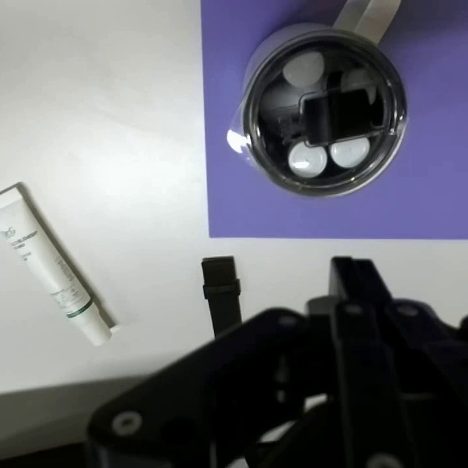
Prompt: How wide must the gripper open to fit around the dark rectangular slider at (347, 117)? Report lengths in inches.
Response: 1.0 in

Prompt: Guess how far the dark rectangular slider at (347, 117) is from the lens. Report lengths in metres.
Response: 0.247 m

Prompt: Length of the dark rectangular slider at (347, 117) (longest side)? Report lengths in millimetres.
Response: 36 mm

